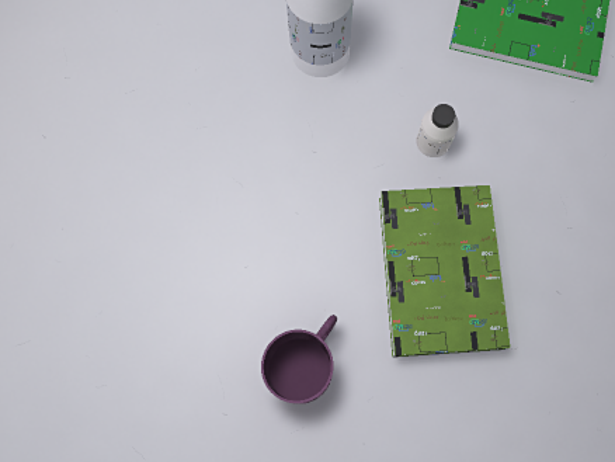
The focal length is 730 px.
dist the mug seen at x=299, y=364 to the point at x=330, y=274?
128 mm
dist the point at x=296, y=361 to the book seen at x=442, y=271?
228 mm
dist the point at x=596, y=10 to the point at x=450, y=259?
457 mm
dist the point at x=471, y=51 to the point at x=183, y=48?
431 mm
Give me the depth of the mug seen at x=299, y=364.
970 mm
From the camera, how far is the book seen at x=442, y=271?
962 mm
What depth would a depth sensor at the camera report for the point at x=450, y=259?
966 mm
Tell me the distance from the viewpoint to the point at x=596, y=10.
1065 mm
